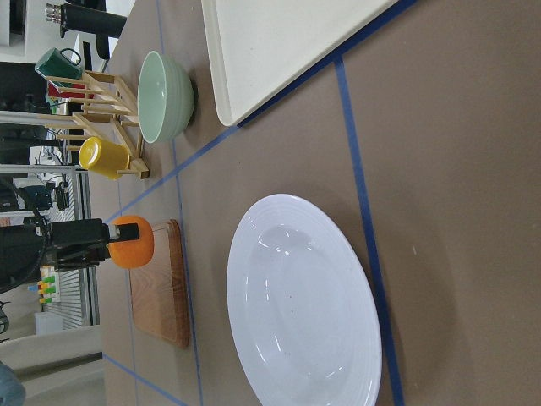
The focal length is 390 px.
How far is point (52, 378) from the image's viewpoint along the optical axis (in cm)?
163.3

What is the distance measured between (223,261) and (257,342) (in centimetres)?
14.3

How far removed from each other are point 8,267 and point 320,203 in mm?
376

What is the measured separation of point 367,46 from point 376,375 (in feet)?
0.811

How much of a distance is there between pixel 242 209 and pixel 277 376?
196mm

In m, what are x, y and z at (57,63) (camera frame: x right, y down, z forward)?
(-0.458, -0.297, 0.834)

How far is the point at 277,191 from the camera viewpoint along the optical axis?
42.2 centimetres

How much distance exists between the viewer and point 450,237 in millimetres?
259

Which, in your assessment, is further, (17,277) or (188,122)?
(188,122)

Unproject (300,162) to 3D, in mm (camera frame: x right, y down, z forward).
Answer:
(30, -39, 388)

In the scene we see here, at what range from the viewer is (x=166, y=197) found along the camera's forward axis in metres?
0.710

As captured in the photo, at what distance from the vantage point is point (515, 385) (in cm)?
22.9

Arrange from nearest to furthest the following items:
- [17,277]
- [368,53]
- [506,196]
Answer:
[506,196], [368,53], [17,277]

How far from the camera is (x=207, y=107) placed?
0.557 meters

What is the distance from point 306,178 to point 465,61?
0.174m

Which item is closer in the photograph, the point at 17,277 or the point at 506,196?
the point at 506,196

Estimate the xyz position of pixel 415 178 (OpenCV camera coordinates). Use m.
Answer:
(0.104, -0.016, 0.280)

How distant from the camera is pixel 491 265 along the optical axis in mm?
238

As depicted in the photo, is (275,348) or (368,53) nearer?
(368,53)

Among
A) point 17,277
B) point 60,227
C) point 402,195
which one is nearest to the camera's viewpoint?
point 402,195

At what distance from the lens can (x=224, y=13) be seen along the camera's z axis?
0.498m

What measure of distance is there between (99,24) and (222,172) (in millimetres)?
964

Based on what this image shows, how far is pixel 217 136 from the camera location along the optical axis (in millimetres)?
533
